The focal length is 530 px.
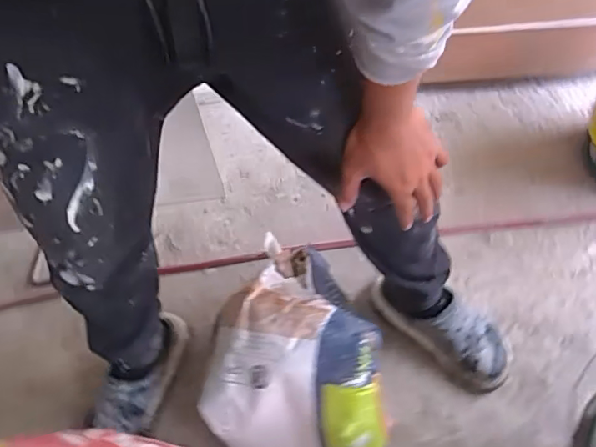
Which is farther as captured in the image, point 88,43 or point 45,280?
point 45,280

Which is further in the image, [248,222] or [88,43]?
[248,222]

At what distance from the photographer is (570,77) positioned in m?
1.286

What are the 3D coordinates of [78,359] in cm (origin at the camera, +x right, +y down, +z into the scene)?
(-42.6, 26.4, 108.3)

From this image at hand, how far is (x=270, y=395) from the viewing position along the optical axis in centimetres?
75.2

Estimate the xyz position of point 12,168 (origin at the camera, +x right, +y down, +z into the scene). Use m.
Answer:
(-0.281, -0.055, 0.543)

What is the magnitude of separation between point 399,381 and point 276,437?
0.273 metres

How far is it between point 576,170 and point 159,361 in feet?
3.242

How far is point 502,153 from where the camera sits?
1.250 m

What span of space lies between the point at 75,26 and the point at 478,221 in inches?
35.56

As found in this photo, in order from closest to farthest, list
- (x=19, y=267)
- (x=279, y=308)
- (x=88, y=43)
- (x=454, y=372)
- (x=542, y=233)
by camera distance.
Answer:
(x=88, y=43), (x=279, y=308), (x=454, y=372), (x=542, y=233), (x=19, y=267)

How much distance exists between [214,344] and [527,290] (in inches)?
23.42

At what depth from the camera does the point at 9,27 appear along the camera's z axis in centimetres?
45.9

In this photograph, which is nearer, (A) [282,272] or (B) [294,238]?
(A) [282,272]

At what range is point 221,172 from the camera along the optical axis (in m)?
1.261

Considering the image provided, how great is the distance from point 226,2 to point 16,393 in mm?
920

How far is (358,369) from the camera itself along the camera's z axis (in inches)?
27.58

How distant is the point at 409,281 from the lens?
31.98 inches

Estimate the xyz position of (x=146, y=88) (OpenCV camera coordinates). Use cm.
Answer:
(-15.9, -14.3, 56.4)

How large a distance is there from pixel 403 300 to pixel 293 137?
1.485 feet

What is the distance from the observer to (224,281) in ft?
3.627

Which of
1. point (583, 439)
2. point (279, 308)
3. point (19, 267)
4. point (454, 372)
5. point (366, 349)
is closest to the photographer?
point (583, 439)

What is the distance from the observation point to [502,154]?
4.090 ft
